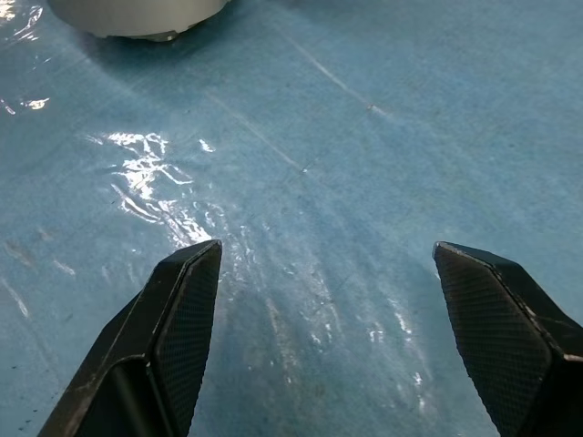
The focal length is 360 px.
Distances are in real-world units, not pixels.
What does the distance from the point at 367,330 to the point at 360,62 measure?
0.125 metres

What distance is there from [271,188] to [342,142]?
0.037m

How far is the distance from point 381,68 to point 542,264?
108mm

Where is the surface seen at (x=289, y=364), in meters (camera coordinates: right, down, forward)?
(0.001, 0.047, 0.117)

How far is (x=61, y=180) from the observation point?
15.8cm

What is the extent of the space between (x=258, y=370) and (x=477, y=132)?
128 mm

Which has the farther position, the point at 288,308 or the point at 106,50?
the point at 106,50

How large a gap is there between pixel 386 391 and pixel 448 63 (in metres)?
0.147

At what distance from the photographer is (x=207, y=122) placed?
0.166 m

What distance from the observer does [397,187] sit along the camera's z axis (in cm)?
14.2

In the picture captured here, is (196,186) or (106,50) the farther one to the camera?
(106,50)

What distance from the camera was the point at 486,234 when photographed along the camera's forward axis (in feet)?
0.428

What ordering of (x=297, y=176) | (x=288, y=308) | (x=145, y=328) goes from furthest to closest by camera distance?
(x=297, y=176)
(x=288, y=308)
(x=145, y=328)

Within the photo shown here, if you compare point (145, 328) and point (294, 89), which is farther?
point (294, 89)

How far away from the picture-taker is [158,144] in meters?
0.161

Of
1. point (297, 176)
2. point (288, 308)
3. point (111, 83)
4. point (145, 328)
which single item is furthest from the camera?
point (111, 83)

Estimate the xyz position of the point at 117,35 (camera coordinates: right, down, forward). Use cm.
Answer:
(-7.9, -8.6, 16.4)

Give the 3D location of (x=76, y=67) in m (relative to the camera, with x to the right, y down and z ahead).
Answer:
(-0.114, -0.083, 0.192)

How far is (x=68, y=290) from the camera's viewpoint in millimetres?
132

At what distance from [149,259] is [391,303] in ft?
0.296

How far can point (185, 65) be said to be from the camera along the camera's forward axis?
18.4 centimetres

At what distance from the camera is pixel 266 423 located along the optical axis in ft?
0.361

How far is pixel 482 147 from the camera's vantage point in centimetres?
14.5
